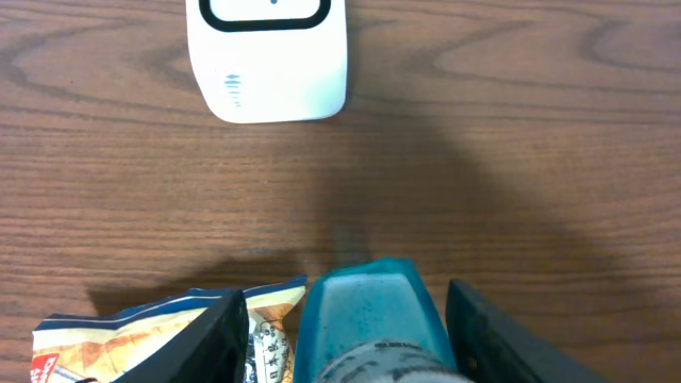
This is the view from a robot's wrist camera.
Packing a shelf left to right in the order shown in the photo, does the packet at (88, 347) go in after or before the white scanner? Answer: before
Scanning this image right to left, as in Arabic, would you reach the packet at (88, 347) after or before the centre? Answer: after
